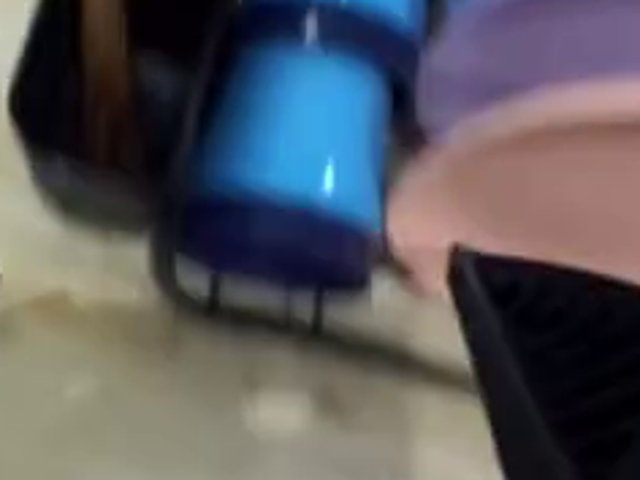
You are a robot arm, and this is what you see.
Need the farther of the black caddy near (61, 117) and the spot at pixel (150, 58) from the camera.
The spot at pixel (150, 58).
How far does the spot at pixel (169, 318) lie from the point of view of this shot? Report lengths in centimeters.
Approx. 41.6 cm.
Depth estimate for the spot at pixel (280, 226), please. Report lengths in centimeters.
Approx. 33.9 cm.
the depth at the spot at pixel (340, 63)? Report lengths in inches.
Approx. 14.2 in.
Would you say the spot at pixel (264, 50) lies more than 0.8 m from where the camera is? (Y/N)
N.
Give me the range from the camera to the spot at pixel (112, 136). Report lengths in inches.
Approx. 14.3 in.
